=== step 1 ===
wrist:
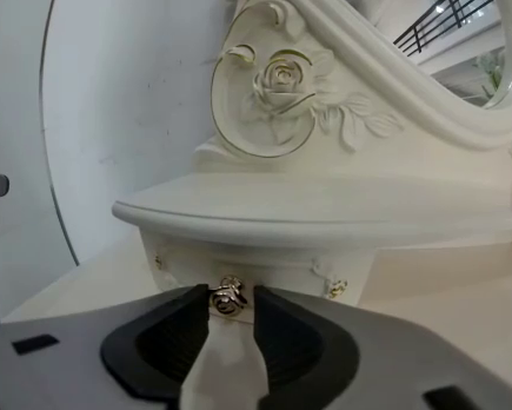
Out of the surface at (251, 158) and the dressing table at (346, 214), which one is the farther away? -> The surface at (251, 158), I'd say.
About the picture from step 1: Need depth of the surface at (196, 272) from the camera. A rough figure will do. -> The camera is 11 centimeters from the surface at (196, 272).
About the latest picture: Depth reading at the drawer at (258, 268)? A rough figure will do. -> I'd say 11 centimeters.
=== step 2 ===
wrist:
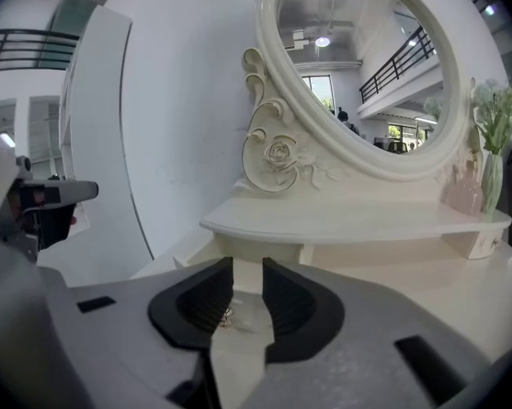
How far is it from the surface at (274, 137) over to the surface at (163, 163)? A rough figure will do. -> I get 42 centimeters.
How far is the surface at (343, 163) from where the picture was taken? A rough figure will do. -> Its depth is about 23 centimeters.
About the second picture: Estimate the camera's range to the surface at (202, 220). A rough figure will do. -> The surface at (202, 220) sits about 22 centimeters away.
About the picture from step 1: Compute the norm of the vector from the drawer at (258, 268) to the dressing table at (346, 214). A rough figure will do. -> My estimate is 6 centimeters.
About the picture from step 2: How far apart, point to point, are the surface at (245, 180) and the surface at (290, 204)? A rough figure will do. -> roughly 11 centimeters
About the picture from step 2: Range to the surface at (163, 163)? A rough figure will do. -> I'd estimate 42 centimeters.
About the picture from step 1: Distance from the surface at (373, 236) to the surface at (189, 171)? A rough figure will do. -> Somewhere around 27 centimeters.
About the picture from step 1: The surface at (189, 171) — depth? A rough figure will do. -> It's 27 centimeters away.
